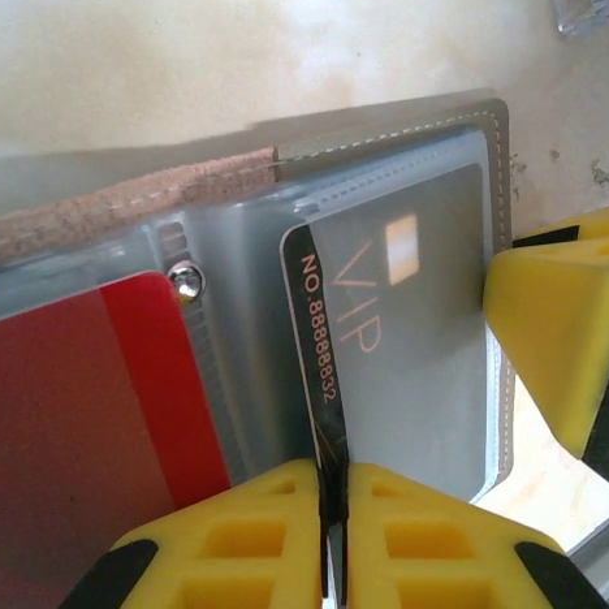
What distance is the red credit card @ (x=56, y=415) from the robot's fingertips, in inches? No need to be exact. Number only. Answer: 2
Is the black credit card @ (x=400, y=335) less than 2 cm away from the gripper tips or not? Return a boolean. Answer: false
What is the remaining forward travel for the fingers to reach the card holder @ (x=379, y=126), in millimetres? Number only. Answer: 32
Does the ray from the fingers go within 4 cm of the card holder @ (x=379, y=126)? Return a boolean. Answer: false
